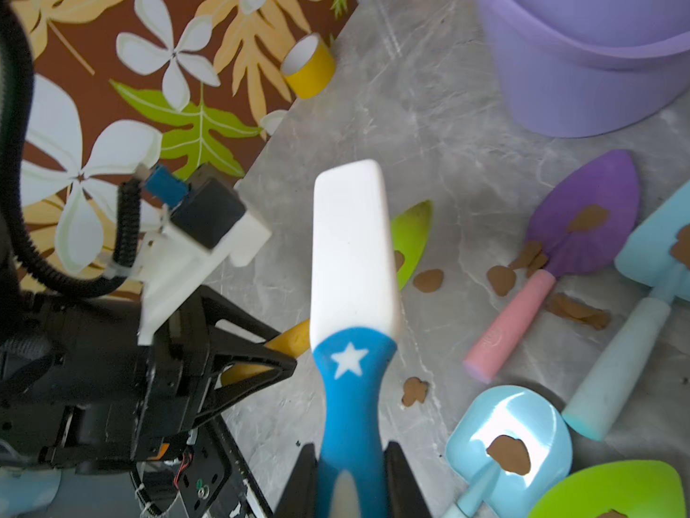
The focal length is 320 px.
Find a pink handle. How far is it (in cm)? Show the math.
Pixel: (499, 339)
Edge pixels: (473, 377), (545, 270)
Size in pixels = √((545 − 473)² + (377 − 270)²) = 129 px
True size ≈ 10.4 cm
Distance from the camera = focal length × true size / size in pixels = 320 × 10.4 / 129 = 25.8 cm
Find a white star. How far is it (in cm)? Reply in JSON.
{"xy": [349, 357], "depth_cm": 10.1}
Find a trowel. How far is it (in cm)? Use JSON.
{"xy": [509, 410], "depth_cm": 24.8}
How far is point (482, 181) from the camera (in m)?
0.339
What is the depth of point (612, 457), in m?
0.217
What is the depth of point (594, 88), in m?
0.246
